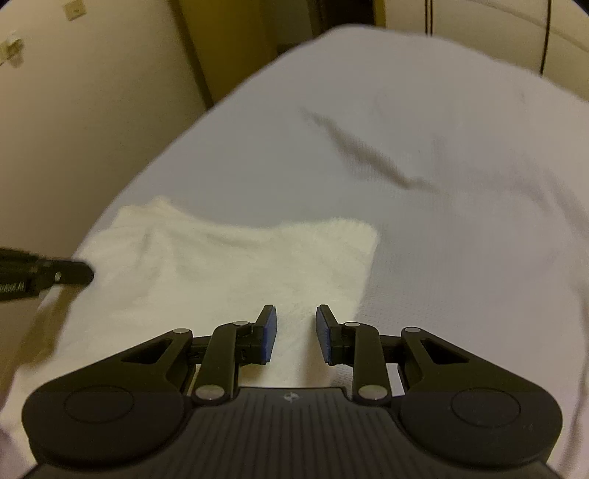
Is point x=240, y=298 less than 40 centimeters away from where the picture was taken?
yes
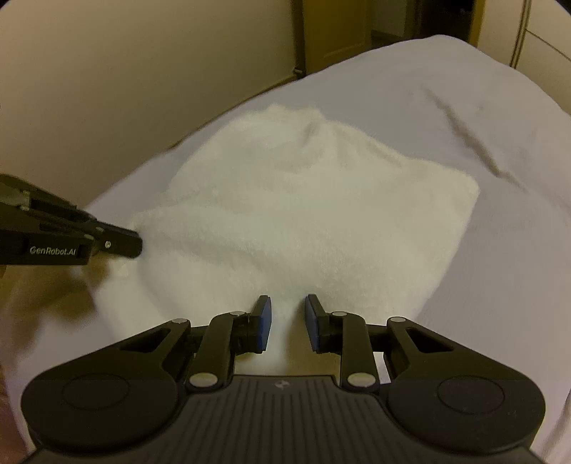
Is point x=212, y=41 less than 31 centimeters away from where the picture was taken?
no
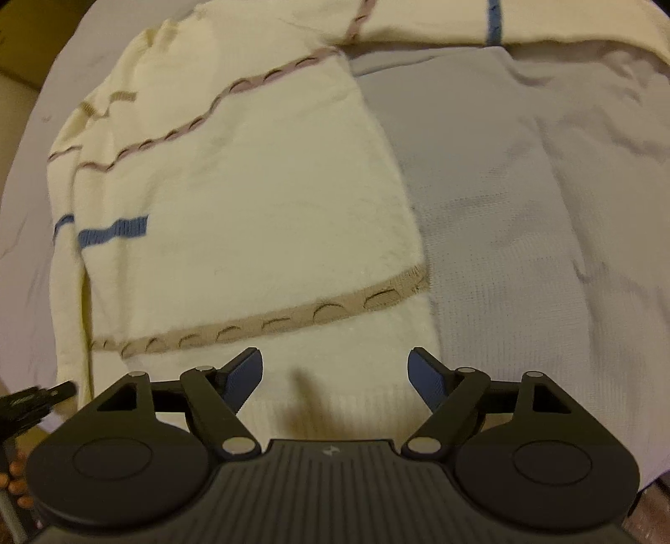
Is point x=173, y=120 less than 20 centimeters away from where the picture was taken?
no
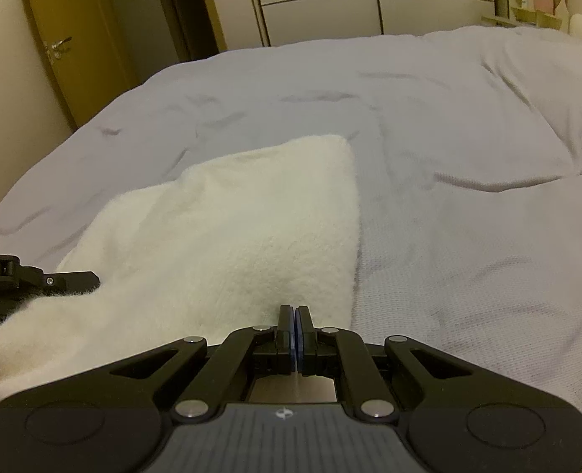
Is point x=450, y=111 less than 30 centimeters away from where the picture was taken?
no
